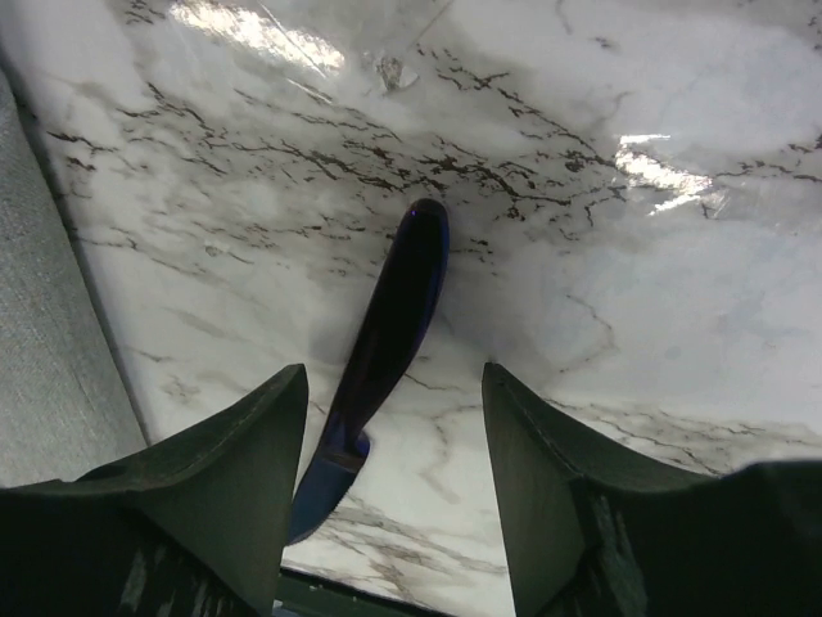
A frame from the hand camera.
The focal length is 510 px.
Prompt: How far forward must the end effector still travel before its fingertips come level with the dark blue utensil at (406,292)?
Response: 0.5 cm.

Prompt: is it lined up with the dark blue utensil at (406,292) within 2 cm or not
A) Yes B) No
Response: B

